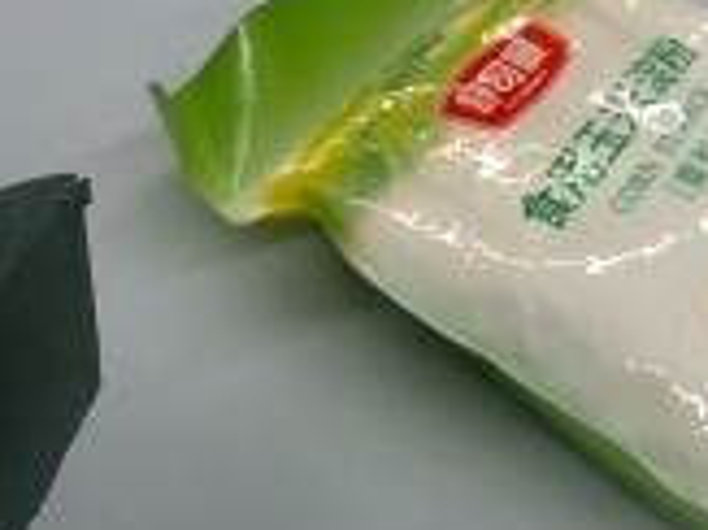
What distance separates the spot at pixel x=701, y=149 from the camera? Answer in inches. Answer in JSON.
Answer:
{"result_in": 8.2}
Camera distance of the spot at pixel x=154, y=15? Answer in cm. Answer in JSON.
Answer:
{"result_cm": 25.6}
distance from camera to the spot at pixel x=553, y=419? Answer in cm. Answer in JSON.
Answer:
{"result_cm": 18.7}
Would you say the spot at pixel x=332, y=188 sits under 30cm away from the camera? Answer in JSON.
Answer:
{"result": true}
